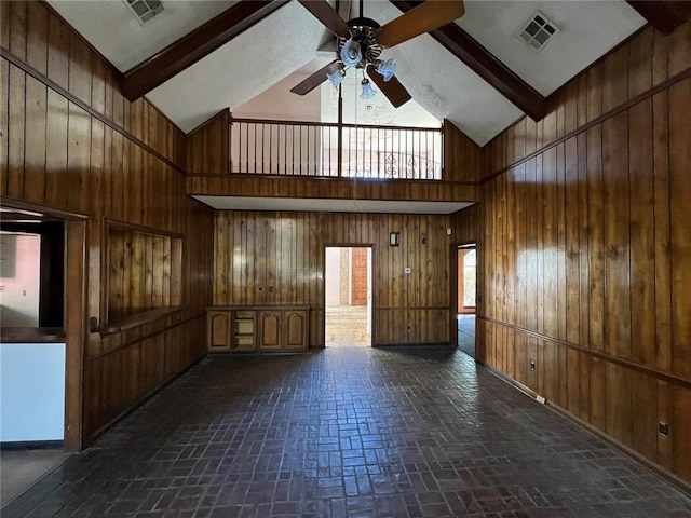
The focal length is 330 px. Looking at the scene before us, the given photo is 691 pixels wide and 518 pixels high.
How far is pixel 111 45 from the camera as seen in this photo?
2877 mm

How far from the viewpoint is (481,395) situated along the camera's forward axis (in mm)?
3938

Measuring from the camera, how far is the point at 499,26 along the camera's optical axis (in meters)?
3.26

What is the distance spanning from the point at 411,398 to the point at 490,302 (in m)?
2.09

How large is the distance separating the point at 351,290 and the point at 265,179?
8162 millimetres

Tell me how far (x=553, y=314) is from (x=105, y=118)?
16.1ft

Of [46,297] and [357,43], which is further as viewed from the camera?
[46,297]

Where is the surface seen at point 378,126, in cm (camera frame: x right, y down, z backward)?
(54, -217, -534)

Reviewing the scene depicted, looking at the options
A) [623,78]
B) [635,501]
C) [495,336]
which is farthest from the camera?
[495,336]

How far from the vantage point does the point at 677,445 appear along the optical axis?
2309 millimetres

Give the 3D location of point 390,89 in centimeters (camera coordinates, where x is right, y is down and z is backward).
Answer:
(45, -172, -329)

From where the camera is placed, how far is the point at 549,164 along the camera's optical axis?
3660mm

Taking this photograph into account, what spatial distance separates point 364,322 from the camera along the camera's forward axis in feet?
30.7

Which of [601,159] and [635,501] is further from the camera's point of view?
[601,159]

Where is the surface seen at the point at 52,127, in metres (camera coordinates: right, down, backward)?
(-2.13, -0.95, -2.36)

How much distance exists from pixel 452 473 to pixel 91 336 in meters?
3.18

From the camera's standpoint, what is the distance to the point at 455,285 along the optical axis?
6.36 m

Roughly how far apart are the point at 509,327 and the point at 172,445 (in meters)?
4.13

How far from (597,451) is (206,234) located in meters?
5.77

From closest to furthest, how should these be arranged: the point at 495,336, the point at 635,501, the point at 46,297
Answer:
1. the point at 635,501
2. the point at 46,297
3. the point at 495,336

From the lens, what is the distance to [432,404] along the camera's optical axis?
366 cm

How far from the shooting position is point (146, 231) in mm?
3695

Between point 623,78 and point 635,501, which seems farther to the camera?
point 623,78
